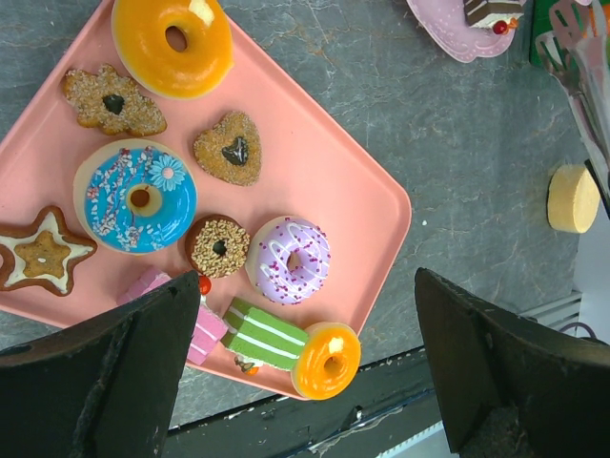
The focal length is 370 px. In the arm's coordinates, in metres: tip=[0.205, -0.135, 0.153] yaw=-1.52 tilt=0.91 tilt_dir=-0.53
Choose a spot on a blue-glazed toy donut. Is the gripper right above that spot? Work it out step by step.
Blue-glazed toy donut: pixel (134, 188)
Where the gripper would land: (199, 237)
Gap right in the image ≈ -0.039 m
Gap up in the image ≈ 0.033 m
Image right, in the arm's axes = (cos(yaw), sin(yaw)) = (cos(-1.52), sin(-1.52)) = (0.051, -0.999)
Image up, in the arm's axes = (-sin(yaw), cos(yaw)) = (0.999, 0.051)
Move = gap right × image right + gap up × image up = -0.039 × (0.051, -0.999) + 0.033 × (0.999, 0.051) = (0.031, 0.041) m
Goal = tip + move = (0.205, -0.135) + (0.031, 0.041) = (0.236, -0.094) m
Distance to move = √(0.031² + 0.041²) = 0.051 m
Lined up (within 0.02 m)? 0.051 ≥ 0.02, so no
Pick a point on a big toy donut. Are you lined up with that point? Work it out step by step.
Big toy donut: pixel (289, 257)
Where the gripper would land: (199, 237)
Gap right in the image ≈ 0.074 m
Gap up in the image ≈ -0.025 m
Image right, in the arm's axes = (cos(yaw), sin(yaw)) = (cos(-1.52), sin(-1.52)) = (0.051, -0.999)
Image up, in the arm's axes = (-sin(yaw), cos(yaw)) = (0.999, 0.051)
Move = gap right × image right + gap up × image up = 0.074 × (0.051, -0.999) + (-0.025) × (0.999, 0.051) = (-0.021, -0.075) m
Goal = tip + move = (0.205, -0.135) + (-0.021, -0.075) = (0.184, -0.210) m
Distance to move = √((-0.021)² + (-0.075)²) = 0.078 m
Lined up (within 0.02 m)? 0.078 ≥ 0.02, so no
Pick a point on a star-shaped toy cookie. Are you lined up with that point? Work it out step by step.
Star-shaped toy cookie: pixel (41, 252)
Where the gripper would land: (199, 237)
Gap right in the image ≈ -0.088 m
Gap up in the image ≈ 0.000 m
Image right, in the arm's axes = (cos(yaw), sin(yaw)) = (cos(-1.52), sin(-1.52)) = (0.051, -0.999)
Image up, in the arm's axes = (-sin(yaw), cos(yaw)) = (0.999, 0.051)
Move = gap right × image right + gap up × image up = -0.088 × (0.051, -0.999) + 0.000 × (0.999, 0.051) = (-0.004, 0.088) m
Goal = tip + move = (0.205, -0.135) + (-0.004, 0.088) = (0.201, -0.047) m
Distance to move = √((-0.004)² + 0.088²) = 0.088 m
Lined up (within 0.02 m)? 0.088 ≥ 0.02, so no
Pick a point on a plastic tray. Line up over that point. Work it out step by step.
Plastic tray: pixel (318, 176)
Where the gripper would land: (199, 237)
Gap right in the image ≈ 0.112 m
Gap up in the image ≈ 0.039 m
Image right, in the arm's axes = (cos(yaw), sin(yaw)) = (cos(-1.52), sin(-1.52)) = (0.051, -0.999)
Image up, in the arm's axes = (-sin(yaw), cos(yaw)) = (0.999, 0.051)
Move = gap right × image right + gap up × image up = 0.112 × (0.051, -0.999) + 0.039 × (0.999, 0.051) = (0.045, -0.110) m
Goal = tip + move = (0.205, -0.135) + (0.045, -0.110) = (0.250, -0.245) m
Distance to move = √(0.045² + (-0.110)²) = 0.119 m
Lined up to begin with (within 0.02 m)? 0.119 ≥ 0.02, so no
